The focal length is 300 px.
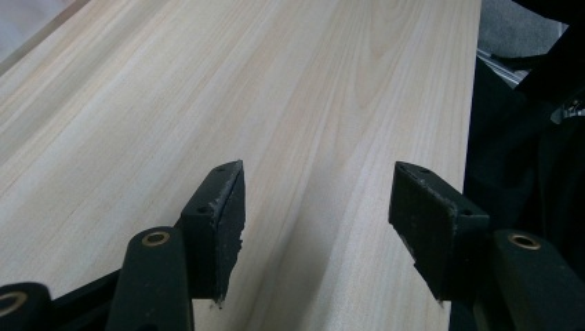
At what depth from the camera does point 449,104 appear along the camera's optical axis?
19.0 cm

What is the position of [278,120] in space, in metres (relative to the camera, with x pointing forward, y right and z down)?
(0.156, -0.008, -0.023)

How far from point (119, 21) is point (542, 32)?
1809 millimetres

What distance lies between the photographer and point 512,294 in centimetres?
5.5

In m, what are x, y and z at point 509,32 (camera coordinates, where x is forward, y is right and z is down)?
(1.307, 0.955, -0.588)

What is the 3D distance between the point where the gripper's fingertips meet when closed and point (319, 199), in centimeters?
3.2

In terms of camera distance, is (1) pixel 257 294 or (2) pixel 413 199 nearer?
(2) pixel 413 199

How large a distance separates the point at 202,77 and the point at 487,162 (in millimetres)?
227

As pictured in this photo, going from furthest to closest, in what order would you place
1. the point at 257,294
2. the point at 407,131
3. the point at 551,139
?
the point at 551,139, the point at 407,131, the point at 257,294

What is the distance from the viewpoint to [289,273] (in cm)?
12.8

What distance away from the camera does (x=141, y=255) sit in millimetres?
61

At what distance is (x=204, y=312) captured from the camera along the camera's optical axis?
115 millimetres

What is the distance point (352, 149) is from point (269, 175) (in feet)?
0.156

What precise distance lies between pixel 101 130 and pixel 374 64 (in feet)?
0.511

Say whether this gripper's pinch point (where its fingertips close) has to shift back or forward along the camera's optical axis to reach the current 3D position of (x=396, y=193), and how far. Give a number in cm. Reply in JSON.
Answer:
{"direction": "back", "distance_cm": 1.7}

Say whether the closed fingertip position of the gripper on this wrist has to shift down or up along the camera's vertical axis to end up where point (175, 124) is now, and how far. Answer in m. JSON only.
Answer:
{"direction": "up", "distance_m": 0.027}

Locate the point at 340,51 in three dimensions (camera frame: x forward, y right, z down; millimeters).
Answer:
(186, 29, -71)

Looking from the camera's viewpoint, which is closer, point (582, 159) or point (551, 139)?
point (582, 159)

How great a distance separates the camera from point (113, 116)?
0.138 meters

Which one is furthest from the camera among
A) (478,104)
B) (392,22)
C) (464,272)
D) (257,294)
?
(478,104)

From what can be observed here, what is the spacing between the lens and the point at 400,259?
0.141 meters

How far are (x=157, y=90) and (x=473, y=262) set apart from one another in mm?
147

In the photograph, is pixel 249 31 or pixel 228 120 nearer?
pixel 228 120

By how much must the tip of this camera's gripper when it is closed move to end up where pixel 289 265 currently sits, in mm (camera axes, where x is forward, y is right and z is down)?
(15, -11, 36)

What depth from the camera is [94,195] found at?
0.123 m

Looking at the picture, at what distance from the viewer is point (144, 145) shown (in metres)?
0.135

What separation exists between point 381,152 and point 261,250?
83 mm
